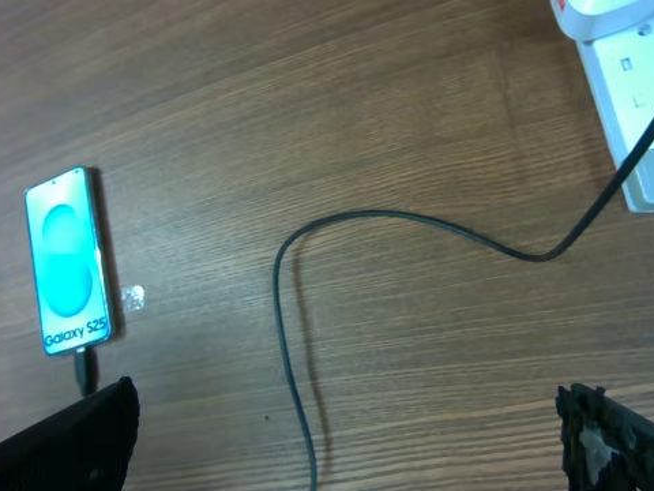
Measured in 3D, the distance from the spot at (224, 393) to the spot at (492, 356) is 185 mm.
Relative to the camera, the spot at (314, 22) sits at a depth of 332 mm.
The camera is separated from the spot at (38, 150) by 406 mm.
